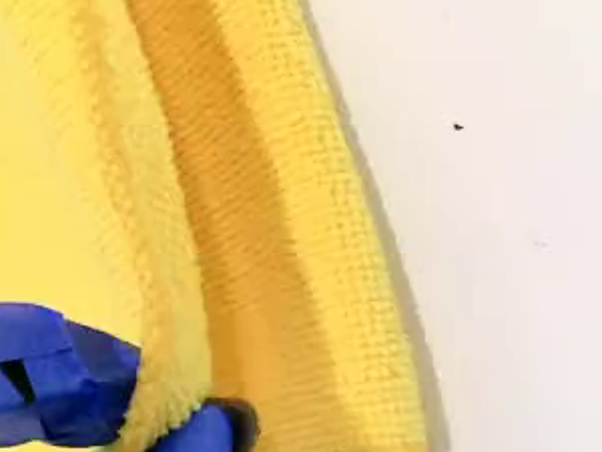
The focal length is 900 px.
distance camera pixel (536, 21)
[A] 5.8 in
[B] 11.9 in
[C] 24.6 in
A
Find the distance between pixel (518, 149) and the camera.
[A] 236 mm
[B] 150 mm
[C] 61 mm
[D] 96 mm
B
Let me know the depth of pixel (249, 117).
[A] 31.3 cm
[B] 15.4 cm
B
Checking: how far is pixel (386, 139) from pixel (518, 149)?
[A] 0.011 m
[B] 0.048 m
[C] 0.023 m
C
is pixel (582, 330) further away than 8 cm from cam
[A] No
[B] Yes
B
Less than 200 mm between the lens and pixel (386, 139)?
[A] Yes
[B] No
A
